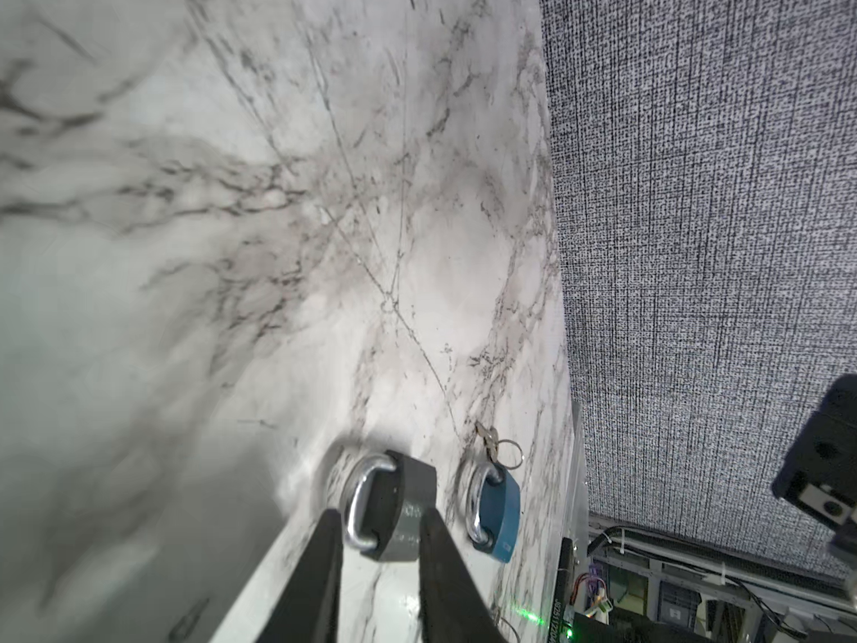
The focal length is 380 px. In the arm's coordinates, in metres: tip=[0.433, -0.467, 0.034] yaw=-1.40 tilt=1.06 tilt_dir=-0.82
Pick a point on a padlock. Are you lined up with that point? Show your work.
Padlock: at (391, 486)
Going straight down, the gripper lands at: (311, 509)
Gap right in the picture ≈ 0.027 m
Gap up in the picture ≈ -0.001 m
Picture right, in the arm's axes = (cos(yaw), sin(yaw)) = (cos(-1.40), sin(-1.40)) = (0.170, -0.985)
Picture up, in the arm's axes = (-sin(yaw), cos(yaw)) = (0.985, 0.170)
Move = gap right × picture right + gap up × picture up = 0.027 × (0.170, -0.985) + (-0.001) × (0.985, 0.170) = (0.004, -0.027) m
Goal = tip + move = (0.433, -0.467) + (0.004, -0.027) = (0.437, -0.494) m
Length of the move = √(0.004² + (-0.027)²) = 0.027 m
Lined up (within 0.02 m)? 0.027 ≥ 0.02, so no
